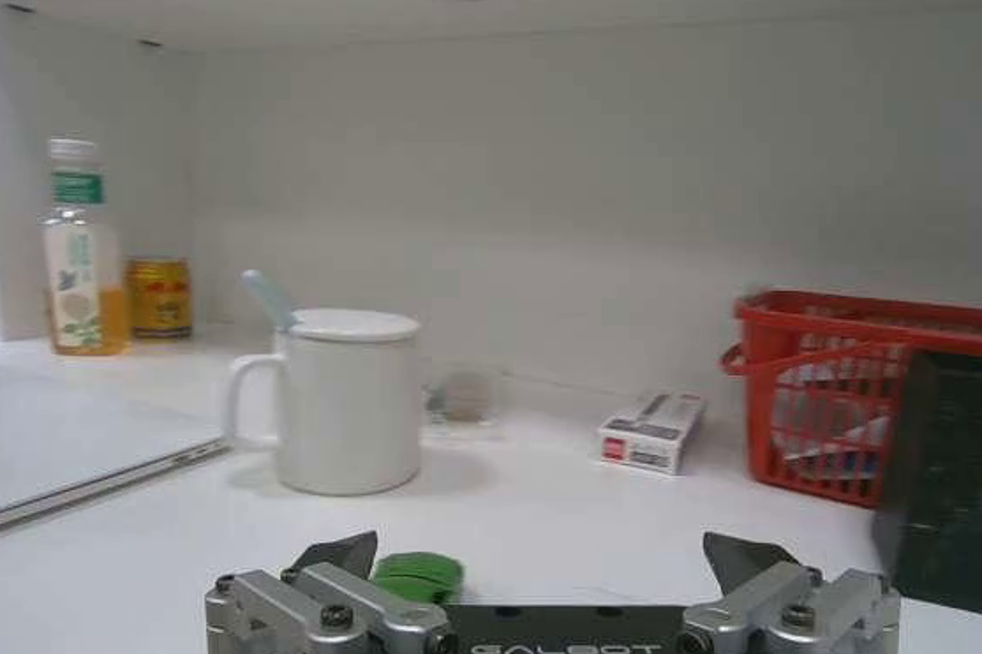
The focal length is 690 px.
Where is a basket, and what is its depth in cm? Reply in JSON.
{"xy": [824, 360], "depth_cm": 41.0}
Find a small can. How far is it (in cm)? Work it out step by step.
Position in the image: (157, 277)
Endpoints: (159, 258), (159, 337)
Size in pixels = 337 - 258 = 79 px
Actual size ≈ 8.7 cm
Depth = focal length × actual size / size in pixels = 690 × 8.7 / 79 = 76.0 cm
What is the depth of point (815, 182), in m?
0.553
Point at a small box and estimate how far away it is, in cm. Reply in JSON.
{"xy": [624, 443], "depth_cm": 48.4}
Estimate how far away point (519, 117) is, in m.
0.657
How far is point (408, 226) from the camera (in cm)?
74.1
